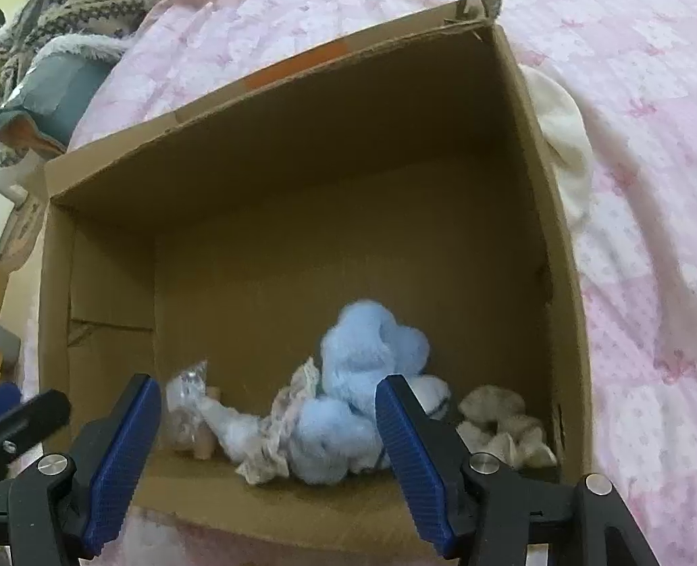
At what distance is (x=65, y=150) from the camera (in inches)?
18.77

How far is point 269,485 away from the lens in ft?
0.644

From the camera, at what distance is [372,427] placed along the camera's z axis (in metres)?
0.170

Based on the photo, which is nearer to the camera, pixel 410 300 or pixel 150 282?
pixel 410 300

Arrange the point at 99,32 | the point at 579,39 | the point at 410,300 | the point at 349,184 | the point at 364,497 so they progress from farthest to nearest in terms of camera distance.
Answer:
the point at 99,32
the point at 579,39
the point at 349,184
the point at 410,300
the point at 364,497

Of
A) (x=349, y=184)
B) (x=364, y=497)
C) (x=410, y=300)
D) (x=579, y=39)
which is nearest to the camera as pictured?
(x=364, y=497)

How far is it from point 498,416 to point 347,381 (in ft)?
0.266

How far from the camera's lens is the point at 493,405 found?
192mm

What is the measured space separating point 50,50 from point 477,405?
0.740 metres

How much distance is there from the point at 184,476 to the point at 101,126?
18.70 inches

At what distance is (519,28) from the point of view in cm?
33.7

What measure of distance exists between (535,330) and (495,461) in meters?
0.138

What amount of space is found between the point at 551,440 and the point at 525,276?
85 millimetres

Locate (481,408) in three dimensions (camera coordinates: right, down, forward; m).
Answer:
(0.068, 0.062, 0.194)

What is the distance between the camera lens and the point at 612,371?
7.79 inches

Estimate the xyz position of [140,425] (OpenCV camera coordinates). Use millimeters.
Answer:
(-52, 37, 92)

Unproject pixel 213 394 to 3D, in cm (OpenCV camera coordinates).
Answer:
(-8.7, 7.4, 25.6)

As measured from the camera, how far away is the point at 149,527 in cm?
23.5

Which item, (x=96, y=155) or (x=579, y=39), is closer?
(x=96, y=155)

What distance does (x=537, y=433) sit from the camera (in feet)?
0.533

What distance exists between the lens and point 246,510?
16.1 cm

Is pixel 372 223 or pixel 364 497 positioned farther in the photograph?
pixel 372 223

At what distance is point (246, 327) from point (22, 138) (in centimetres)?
48.0
